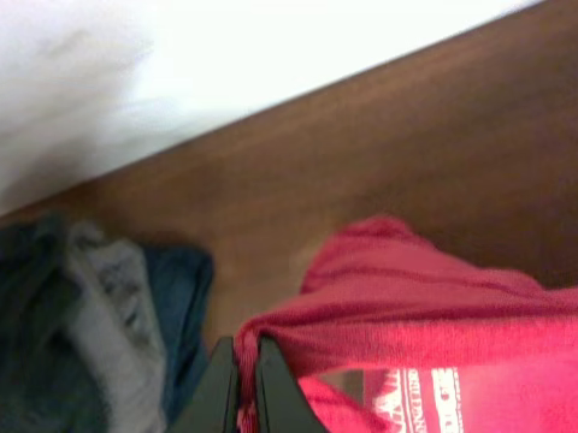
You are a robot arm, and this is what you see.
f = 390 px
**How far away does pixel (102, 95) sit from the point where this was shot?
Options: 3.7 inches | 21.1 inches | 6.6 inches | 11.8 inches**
11.8 inches

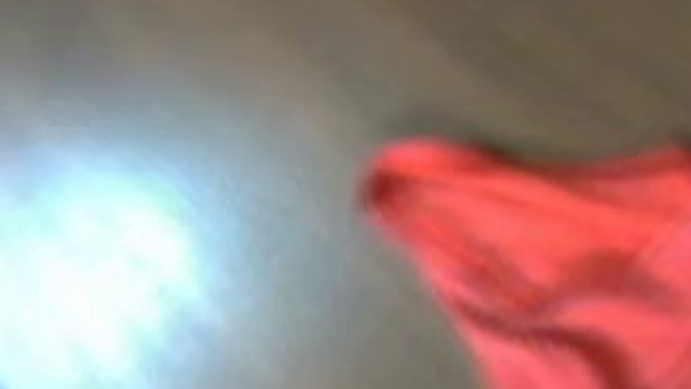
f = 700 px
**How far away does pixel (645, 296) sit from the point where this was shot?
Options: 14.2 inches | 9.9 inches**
9.9 inches

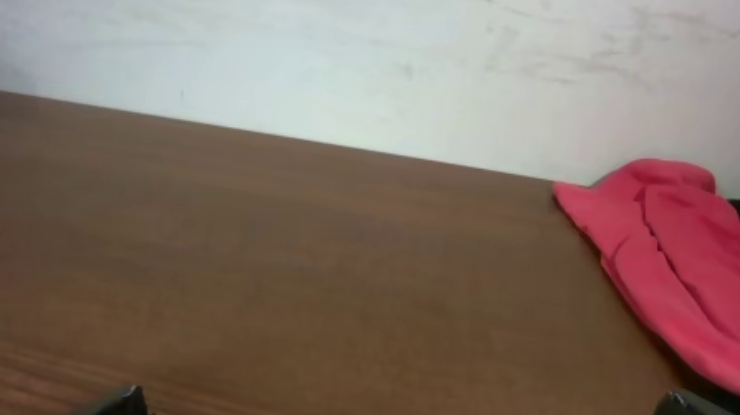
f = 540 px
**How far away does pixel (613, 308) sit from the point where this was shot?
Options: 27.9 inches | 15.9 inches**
15.9 inches

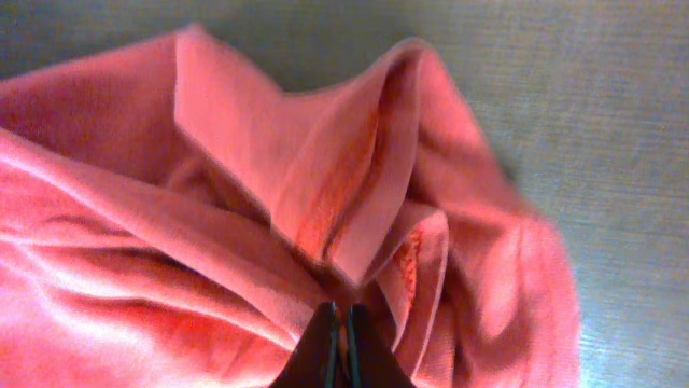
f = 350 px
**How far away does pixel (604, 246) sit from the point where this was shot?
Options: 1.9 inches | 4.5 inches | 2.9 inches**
4.5 inches

